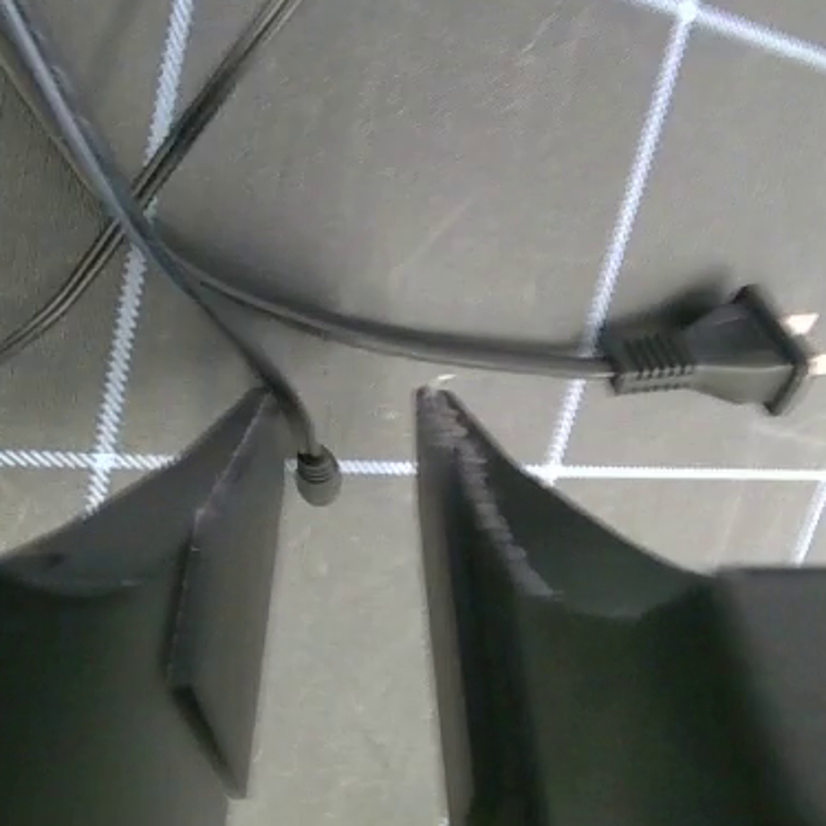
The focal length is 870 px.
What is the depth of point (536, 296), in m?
0.188
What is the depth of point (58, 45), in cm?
13.4
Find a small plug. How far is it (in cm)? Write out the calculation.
Pixel: (738, 353)
Opposite edges: (718, 398), (732, 300)
Size in the image = sqrt((732 - 718)**2 + (398 - 300)**2) = 99 px
Actual size ~ 2.4 cm
Depth = focal length * actual size / size in the image = 870 * 2.4 / 99 = 21.1 cm
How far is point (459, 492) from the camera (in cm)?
9.5
